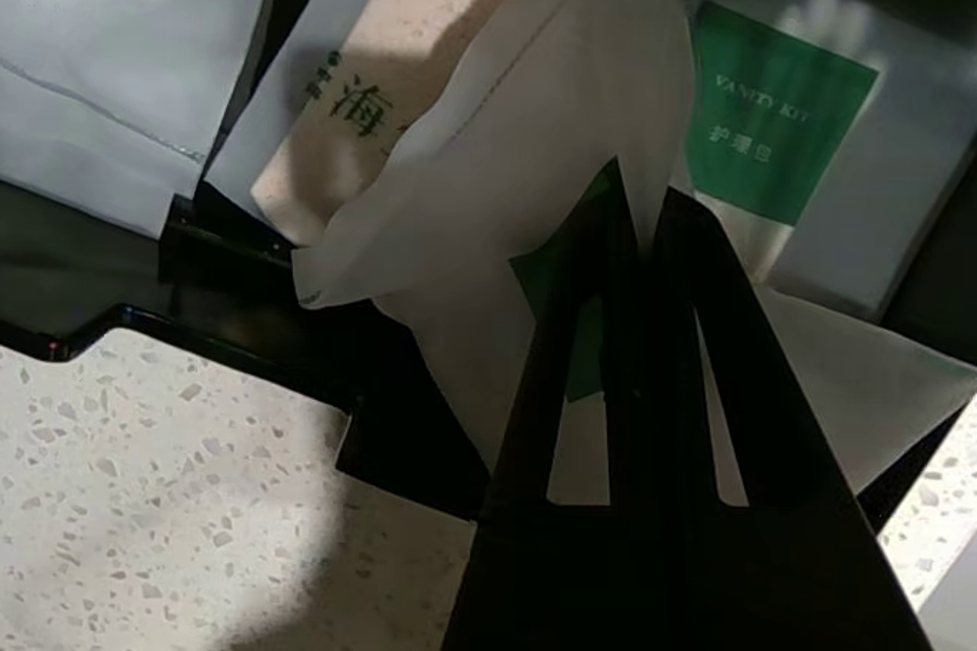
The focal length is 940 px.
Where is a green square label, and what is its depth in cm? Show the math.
Location: (780, 94)
Opposite edges: (722, 200), (790, 37)
Span in the image = sqrt((790 - 722)^2 + (200 - 37)^2) = 177 px
Real span: about 2.8 cm
Distance from the camera = focal length * real span / span in the image = 940 * 2.8 / 177 = 14.9 cm
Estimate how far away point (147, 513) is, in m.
0.22
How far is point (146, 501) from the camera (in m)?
0.22
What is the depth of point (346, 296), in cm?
14.4
